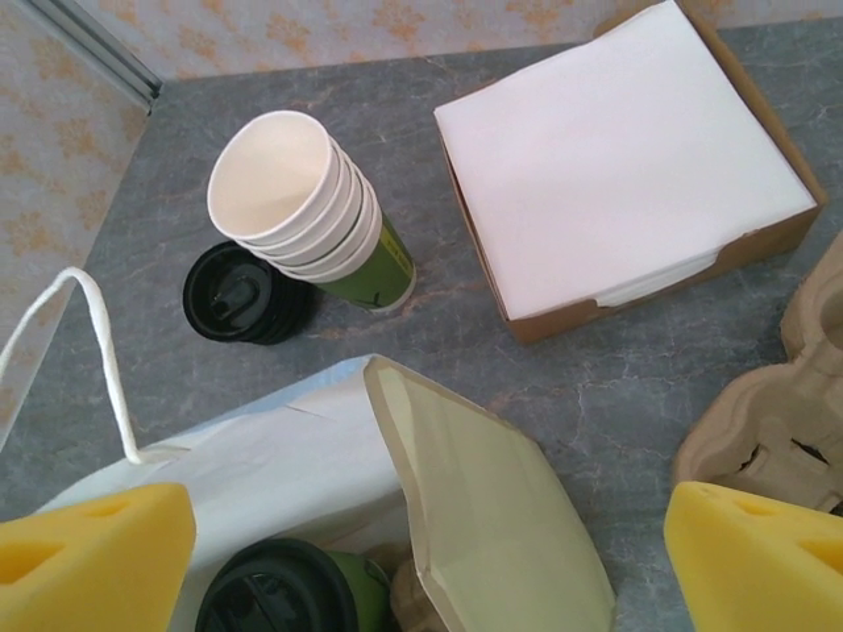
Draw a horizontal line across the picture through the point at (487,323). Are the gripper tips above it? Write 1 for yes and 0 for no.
0
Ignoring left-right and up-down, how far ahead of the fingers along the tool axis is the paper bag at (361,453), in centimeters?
roughly 10.8 centimeters
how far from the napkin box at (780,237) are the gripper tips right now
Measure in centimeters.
roughly 33.8 centimeters
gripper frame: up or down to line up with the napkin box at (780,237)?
down
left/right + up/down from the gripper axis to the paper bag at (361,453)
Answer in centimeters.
left: 2.9 centimeters; down: 8.3 centimeters
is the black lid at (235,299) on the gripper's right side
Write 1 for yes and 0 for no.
0
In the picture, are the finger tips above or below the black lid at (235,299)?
below
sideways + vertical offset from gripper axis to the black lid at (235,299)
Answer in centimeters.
left: 17.0 centimeters; down: 11.6 centimeters
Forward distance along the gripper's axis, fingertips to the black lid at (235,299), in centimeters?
roughly 34.4 centimeters
